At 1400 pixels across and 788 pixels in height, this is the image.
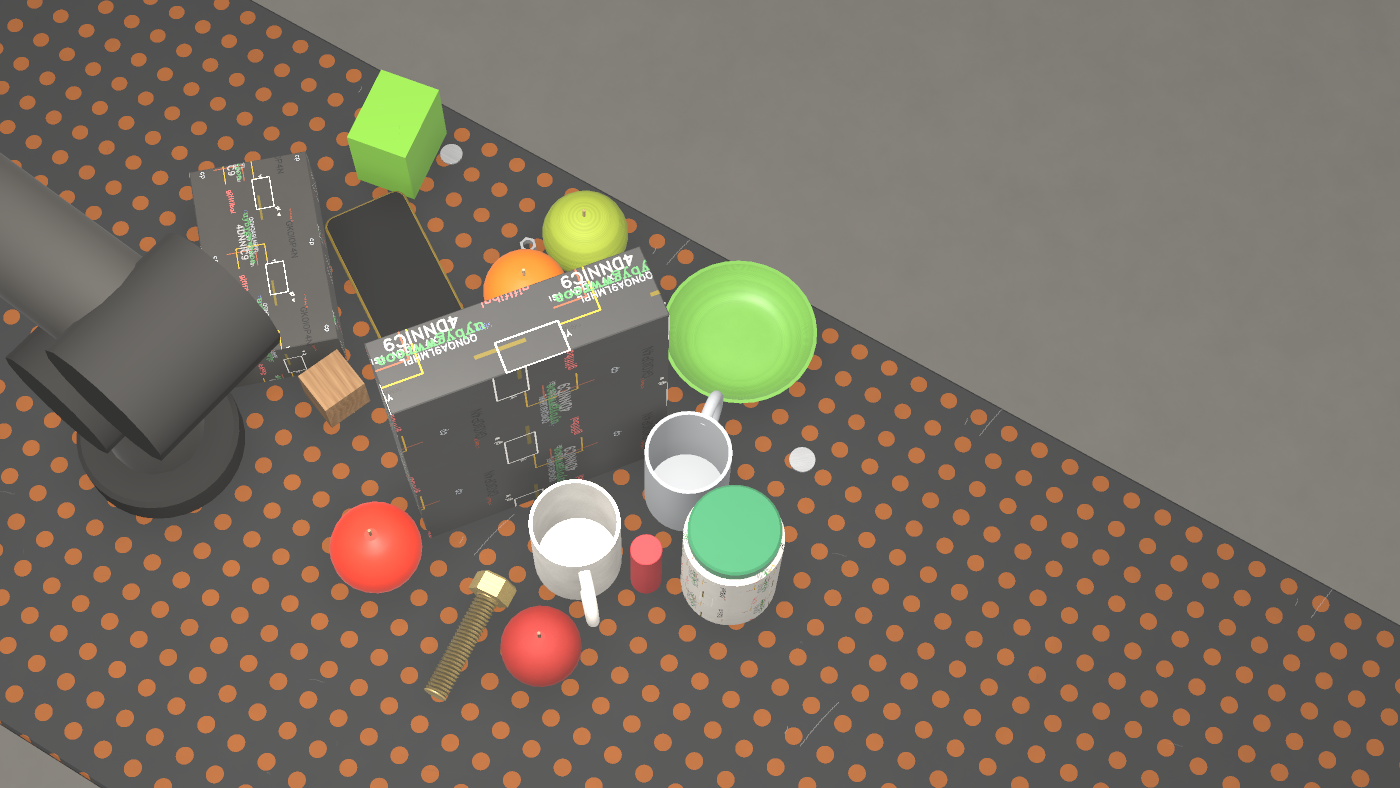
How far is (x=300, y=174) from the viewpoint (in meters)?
1.76

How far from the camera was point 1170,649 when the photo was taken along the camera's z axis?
1687 millimetres

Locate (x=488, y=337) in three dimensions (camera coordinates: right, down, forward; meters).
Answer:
(-0.150, -0.040, 1.466)

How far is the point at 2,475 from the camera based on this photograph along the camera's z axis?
1.72 metres

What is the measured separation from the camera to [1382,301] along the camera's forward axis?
8.651 feet

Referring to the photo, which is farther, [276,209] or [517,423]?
[276,209]

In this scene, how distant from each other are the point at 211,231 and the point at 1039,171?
4.230 ft

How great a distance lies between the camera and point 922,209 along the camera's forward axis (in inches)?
105.07

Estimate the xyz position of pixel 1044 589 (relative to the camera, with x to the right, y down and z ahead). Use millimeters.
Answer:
(283, 161, 1703)

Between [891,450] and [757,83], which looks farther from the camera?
[757,83]

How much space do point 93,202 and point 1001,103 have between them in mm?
1322

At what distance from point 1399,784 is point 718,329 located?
665mm

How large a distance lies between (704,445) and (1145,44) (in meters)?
1.32

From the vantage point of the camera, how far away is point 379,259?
5.867 feet

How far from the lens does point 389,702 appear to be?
65.13 inches

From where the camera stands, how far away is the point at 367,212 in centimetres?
180.5
